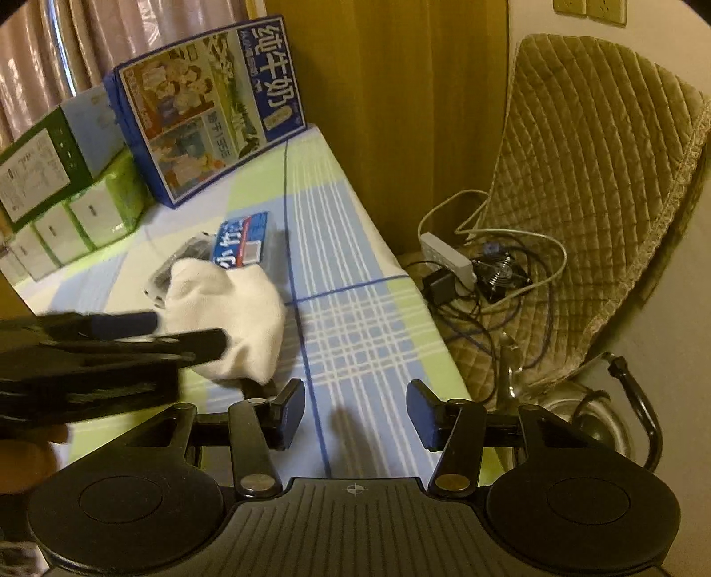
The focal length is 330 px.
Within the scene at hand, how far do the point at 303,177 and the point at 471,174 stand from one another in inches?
20.99

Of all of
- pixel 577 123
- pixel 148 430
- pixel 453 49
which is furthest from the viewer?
pixel 453 49

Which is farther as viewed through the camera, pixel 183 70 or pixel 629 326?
pixel 629 326

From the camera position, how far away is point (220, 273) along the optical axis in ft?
0.724

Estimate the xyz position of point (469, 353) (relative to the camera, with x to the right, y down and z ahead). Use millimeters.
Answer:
(211, 85, 582)

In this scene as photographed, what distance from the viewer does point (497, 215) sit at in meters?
0.700

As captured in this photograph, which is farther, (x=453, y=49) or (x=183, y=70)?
(x=453, y=49)

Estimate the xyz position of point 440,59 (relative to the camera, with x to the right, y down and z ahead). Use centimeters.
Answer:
(17.6, -50.7, 52.4)

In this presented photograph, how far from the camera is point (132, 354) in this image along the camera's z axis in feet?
0.366

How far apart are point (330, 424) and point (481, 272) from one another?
578 millimetres

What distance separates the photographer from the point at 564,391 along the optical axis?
32.6 centimetres

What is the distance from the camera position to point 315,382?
0.212 meters

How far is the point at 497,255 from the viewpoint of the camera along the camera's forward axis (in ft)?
2.274

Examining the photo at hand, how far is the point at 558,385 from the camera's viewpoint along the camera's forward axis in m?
0.338

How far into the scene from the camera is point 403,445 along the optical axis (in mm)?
176

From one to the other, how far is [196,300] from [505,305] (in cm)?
60.2

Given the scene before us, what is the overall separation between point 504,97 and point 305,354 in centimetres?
75.9

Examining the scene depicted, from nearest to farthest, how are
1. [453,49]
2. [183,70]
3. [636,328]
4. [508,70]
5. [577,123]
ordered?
[183,70] < [577,123] < [636,328] < [453,49] < [508,70]

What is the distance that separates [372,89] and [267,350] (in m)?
0.571

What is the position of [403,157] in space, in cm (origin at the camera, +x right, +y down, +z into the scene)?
(10.8, -32.9, 67.4)

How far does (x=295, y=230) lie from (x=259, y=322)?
5.65 inches

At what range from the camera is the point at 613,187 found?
0.372 m

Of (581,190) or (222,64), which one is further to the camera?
(581,190)
